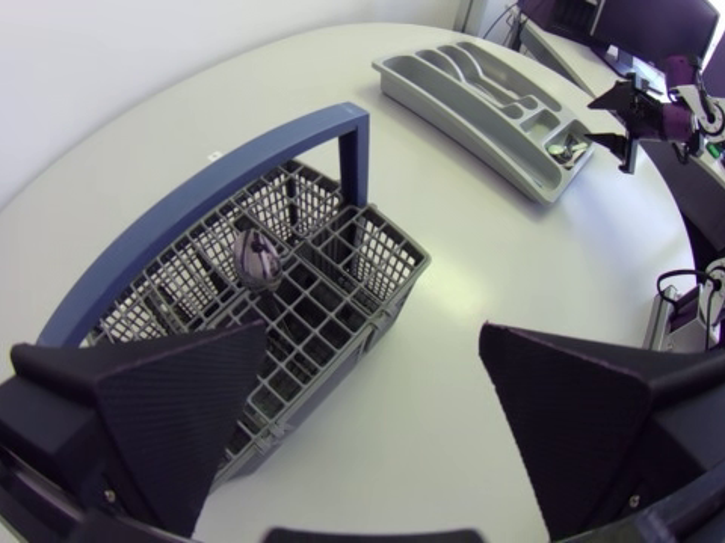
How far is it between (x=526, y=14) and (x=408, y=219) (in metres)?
1.24

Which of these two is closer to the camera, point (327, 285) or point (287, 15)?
point (327, 285)

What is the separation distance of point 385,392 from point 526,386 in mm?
240

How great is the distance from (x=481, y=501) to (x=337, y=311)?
232 millimetres

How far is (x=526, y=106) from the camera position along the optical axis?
0.52m

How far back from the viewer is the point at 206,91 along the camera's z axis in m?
0.50

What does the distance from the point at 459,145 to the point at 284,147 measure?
0.41m

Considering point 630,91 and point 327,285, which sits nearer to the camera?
point 327,285

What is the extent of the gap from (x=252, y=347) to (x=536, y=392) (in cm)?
7.9

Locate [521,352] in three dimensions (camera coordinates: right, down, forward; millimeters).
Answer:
(41, 21, 80)

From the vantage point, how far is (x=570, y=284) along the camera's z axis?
375 millimetres

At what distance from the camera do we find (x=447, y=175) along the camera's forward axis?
443 millimetres

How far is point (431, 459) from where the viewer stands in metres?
0.27

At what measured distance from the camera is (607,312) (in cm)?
35.9

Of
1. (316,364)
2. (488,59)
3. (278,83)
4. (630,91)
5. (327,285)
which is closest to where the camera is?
(316,364)

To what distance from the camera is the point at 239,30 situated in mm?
549

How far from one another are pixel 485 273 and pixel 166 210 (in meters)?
0.34

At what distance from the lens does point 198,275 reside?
216 mm

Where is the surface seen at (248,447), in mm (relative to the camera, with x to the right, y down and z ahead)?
(-62, 97, 163)

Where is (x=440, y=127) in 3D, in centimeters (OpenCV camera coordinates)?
(11.8, -21.9, 48.0)

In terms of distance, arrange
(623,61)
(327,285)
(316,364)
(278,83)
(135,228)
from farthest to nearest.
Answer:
1. (623,61)
2. (278,83)
3. (327,285)
4. (316,364)
5. (135,228)

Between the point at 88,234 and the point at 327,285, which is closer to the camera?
the point at 327,285

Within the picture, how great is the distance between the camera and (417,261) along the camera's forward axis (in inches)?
9.34
